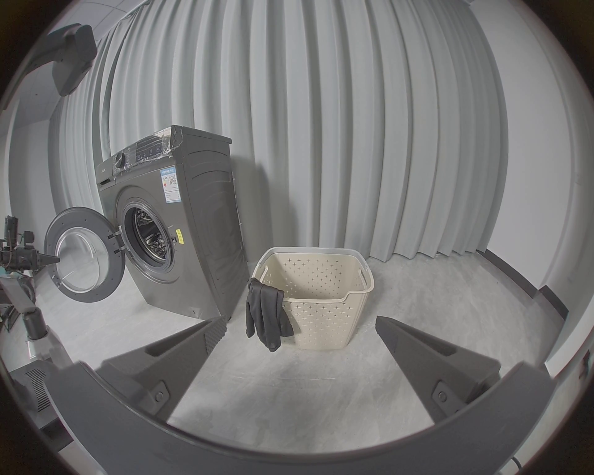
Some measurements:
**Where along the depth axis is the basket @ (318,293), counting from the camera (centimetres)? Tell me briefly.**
In camera coordinates, the basket @ (318,293) has a depth of 75.3 cm.

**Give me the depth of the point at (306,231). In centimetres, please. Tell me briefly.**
The point at (306,231) appears at a camera distance of 108.4 cm.

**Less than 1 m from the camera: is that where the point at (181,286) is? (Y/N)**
Y.

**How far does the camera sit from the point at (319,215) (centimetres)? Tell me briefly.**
The range from the camera to the point at (319,215) is 107.8 cm.

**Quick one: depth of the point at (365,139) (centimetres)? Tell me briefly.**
The distance from the camera to the point at (365,139) is 82.3 cm.

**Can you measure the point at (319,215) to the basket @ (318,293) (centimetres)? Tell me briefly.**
Straight-line distance, the point at (319,215) to the basket @ (318,293): 53.5 cm.

